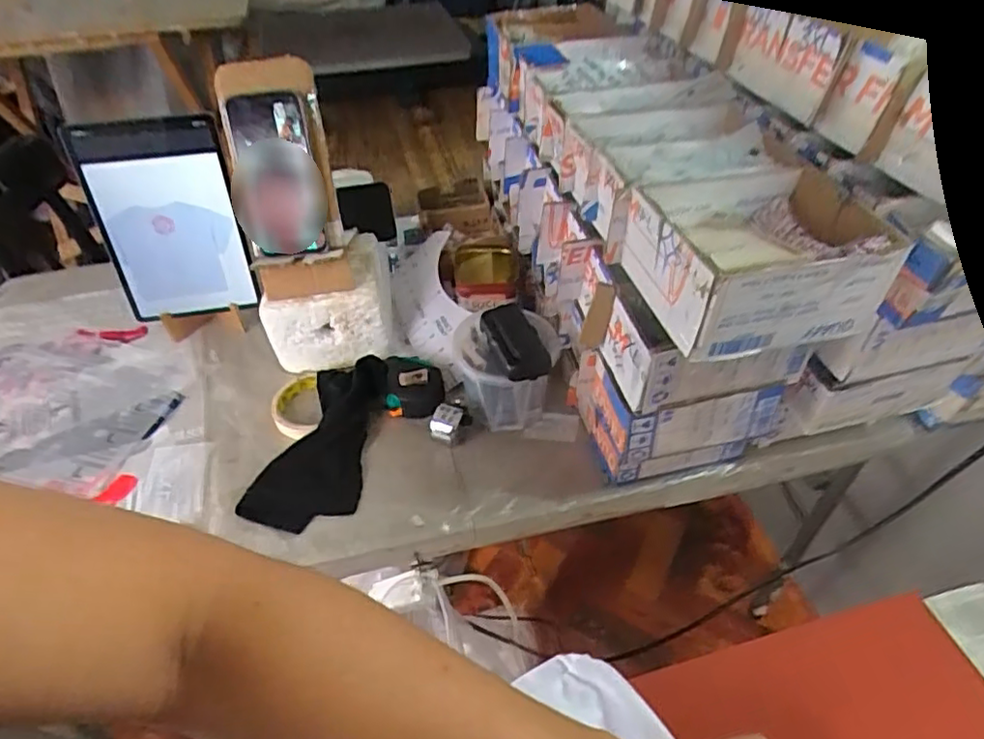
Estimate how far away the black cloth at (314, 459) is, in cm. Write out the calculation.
Edge pixels: (384, 360), (276, 530)
Physical size ~ 22.5 cm
Apparent size = sqrt((384 - 276)**2 + (530 - 360)**2) = 201 px
Focal length ~ 630 px
Distance from the camera = focal length * physical size / apparent size = 630 * 22.5 / 201 = 70.5 cm
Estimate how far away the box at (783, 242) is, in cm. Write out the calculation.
Edge pixels: (622, 246), (910, 246)
Physical size ~ 22.0 cm
Apparent size = 910 - 622 = 288 px
Distance from the camera = focal length * physical size / apparent size = 630 * 22.0 / 288 = 48.1 cm
